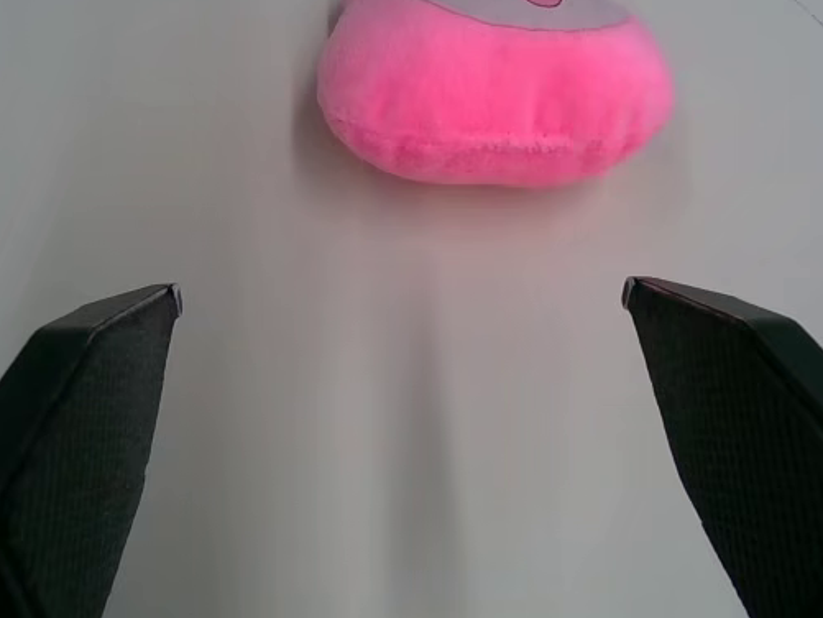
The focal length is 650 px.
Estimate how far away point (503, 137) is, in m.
0.16
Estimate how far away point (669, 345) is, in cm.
8.9
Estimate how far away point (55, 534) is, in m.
0.06
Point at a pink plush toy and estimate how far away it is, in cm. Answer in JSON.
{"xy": [490, 71], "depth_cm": 15.9}
